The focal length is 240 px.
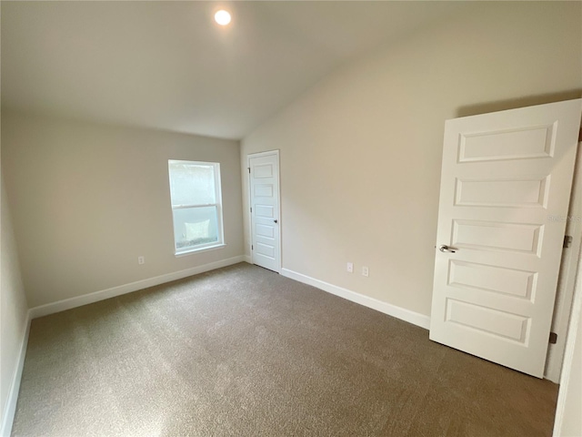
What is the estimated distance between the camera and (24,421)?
5.14ft

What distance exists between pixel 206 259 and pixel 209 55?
121 inches

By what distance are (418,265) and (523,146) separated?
1.31 meters

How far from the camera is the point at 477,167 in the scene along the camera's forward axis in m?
1.96

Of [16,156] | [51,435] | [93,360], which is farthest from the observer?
[16,156]

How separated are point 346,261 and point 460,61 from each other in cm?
229

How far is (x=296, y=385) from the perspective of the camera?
1.83 meters

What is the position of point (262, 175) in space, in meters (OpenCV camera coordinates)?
(-0.48, -0.73, 4.09)

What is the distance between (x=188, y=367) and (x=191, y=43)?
2.81 meters

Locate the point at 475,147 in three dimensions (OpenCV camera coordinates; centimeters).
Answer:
(149, -57, 195)

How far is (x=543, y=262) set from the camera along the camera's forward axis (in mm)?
1780

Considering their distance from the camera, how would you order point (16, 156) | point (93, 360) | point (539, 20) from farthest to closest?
point (16, 156), point (93, 360), point (539, 20)

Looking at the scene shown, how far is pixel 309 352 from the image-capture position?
2188 millimetres

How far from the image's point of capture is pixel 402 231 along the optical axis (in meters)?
2.59

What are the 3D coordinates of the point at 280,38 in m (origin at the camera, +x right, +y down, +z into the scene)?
(-0.10, -1.70, 2.30)

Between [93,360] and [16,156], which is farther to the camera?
[16,156]

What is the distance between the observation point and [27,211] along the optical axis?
2705 millimetres

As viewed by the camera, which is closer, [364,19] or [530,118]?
[530,118]

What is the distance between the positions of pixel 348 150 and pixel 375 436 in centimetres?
258

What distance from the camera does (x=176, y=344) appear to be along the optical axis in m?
2.32

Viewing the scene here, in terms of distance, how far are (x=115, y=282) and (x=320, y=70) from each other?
3.86m

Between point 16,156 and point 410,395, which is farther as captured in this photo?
point 16,156

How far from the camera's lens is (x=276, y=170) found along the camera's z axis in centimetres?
378
